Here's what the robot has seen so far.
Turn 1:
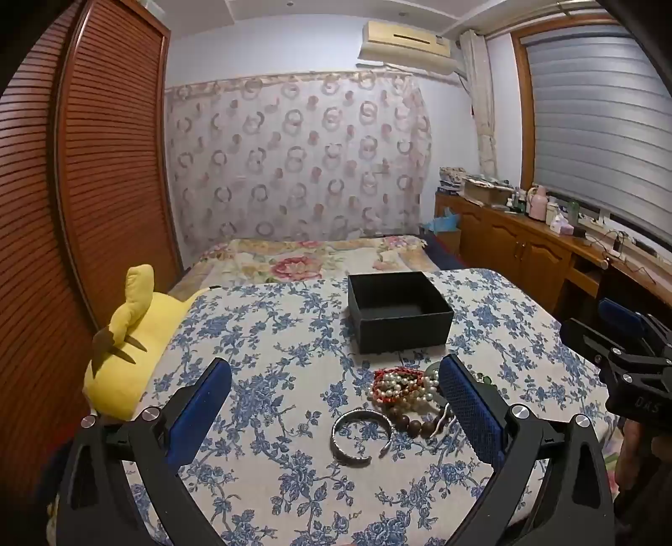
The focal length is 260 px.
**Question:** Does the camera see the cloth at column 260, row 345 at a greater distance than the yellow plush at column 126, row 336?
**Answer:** No.

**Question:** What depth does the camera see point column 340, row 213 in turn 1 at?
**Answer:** 2.22 m.

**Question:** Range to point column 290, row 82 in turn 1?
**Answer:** 1.63 m.

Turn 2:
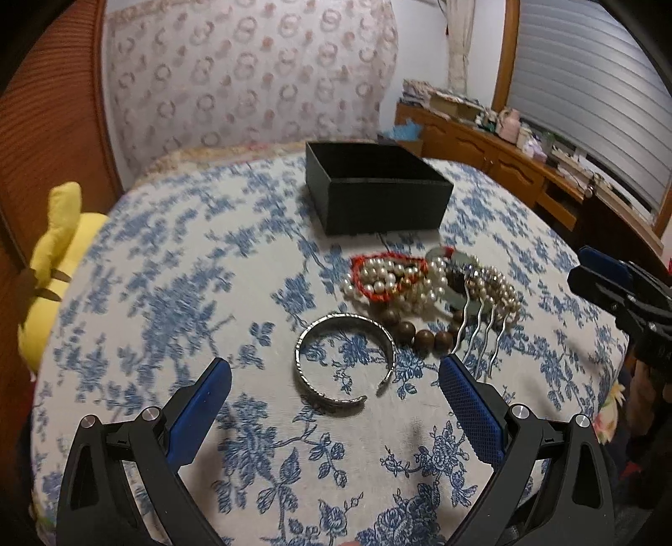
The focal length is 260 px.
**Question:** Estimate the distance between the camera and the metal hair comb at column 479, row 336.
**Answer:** 0.17 m.

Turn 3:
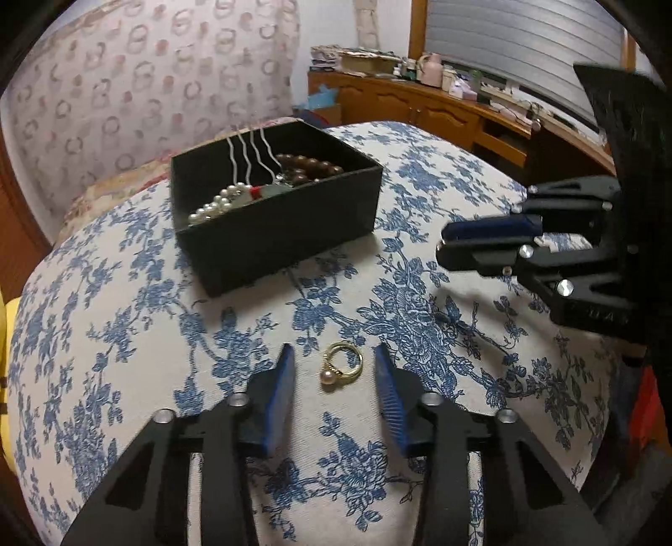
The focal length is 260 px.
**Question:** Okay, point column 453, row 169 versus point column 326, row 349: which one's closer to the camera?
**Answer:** Point column 326, row 349.

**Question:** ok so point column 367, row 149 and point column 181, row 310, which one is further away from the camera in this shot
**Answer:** Point column 367, row 149.

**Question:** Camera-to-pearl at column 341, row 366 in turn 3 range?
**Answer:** 0.13 m.

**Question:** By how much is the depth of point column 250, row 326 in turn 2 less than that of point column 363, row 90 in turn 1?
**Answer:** 1.57 m.

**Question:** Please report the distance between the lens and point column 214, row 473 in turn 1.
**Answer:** 0.18 m.

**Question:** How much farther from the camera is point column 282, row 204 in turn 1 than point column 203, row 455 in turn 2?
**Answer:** 2.00 m.

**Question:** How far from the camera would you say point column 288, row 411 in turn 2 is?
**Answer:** 0.13 m.

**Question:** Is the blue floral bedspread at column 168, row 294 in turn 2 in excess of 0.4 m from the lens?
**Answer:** No.

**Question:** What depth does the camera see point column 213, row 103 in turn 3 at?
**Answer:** 1.41 m.

